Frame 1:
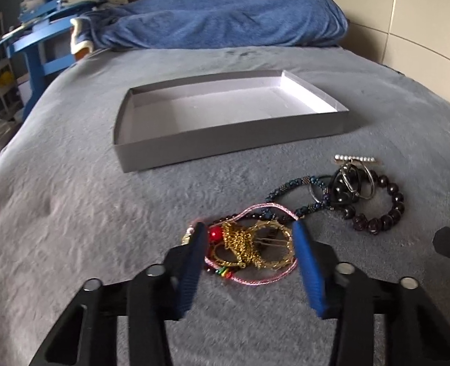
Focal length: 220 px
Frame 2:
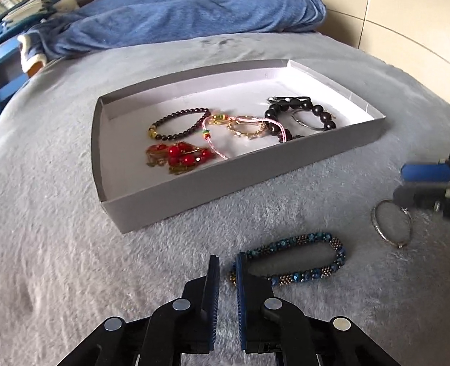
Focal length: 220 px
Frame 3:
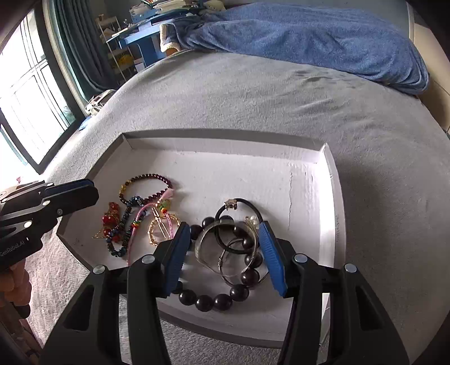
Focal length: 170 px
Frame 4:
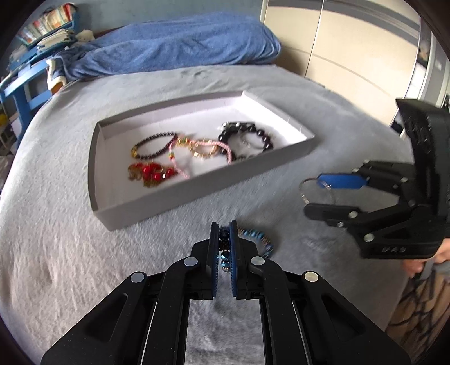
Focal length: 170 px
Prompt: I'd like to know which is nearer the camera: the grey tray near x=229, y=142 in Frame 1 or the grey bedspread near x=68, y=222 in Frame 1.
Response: grey bedspread

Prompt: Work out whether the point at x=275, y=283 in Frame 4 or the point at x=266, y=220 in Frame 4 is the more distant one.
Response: point at x=266, y=220 in Frame 4

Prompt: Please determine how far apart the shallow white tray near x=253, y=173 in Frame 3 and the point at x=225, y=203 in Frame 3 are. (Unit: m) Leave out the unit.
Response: 0.052

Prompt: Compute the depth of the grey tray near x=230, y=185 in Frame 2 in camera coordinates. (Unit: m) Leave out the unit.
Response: 0.158

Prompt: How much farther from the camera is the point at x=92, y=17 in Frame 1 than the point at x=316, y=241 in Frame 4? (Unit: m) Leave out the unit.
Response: 0.561

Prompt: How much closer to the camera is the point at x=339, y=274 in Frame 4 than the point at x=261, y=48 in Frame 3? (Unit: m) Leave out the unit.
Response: 0.447

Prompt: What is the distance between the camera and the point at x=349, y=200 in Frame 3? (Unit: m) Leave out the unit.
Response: 0.156

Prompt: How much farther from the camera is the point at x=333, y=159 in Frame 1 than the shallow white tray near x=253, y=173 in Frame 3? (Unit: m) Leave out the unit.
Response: 0.049

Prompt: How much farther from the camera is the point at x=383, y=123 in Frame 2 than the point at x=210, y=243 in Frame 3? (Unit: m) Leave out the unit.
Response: 0.053

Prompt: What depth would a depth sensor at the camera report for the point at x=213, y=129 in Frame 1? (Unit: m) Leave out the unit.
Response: 0.220

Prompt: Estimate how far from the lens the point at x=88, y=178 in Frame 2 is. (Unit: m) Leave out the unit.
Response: 0.185

